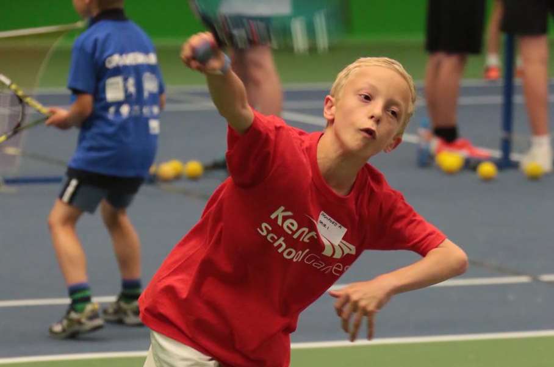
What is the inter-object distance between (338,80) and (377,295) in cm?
55

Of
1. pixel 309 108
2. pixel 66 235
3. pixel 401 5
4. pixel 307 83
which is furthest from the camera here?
pixel 401 5

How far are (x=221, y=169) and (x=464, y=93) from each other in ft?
28.7

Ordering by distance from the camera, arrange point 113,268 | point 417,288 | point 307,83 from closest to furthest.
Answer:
point 417,288, point 113,268, point 307,83

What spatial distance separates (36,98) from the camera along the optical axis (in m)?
20.8

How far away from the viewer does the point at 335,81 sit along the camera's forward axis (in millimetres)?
5238

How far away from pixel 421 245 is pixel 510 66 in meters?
9.23

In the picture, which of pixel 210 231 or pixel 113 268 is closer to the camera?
pixel 210 231

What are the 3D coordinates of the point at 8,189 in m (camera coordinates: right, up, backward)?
(-1.51, -0.04, -13.32)

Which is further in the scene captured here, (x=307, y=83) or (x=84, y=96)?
(x=307, y=83)

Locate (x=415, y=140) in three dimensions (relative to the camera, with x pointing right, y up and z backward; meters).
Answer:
(0.99, 0.31, -16.86)

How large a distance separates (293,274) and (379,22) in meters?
24.9

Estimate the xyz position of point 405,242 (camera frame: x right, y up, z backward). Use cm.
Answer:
(29, -13, -532)

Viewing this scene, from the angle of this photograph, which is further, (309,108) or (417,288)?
(309,108)

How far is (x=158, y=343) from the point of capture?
528cm

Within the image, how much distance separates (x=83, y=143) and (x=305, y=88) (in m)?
14.5

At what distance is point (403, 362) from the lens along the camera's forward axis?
7617 mm

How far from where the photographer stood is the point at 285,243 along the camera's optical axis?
499cm

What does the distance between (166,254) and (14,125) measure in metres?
2.22

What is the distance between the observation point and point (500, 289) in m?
9.32

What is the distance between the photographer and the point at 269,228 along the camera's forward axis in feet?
16.2

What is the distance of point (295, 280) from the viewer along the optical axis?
203 inches

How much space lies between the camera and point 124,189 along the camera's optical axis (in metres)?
8.41
